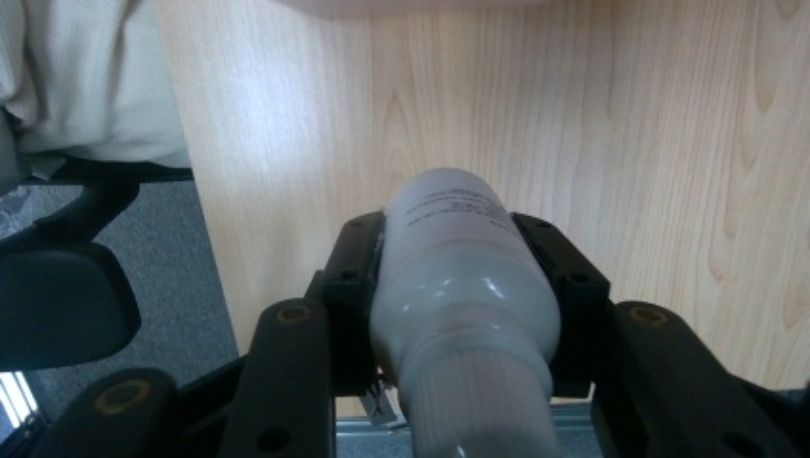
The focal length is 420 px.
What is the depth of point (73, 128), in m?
0.288
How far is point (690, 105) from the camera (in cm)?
24.8
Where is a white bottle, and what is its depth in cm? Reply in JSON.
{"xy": [465, 312], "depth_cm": 6.6}
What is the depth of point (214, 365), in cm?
105.6
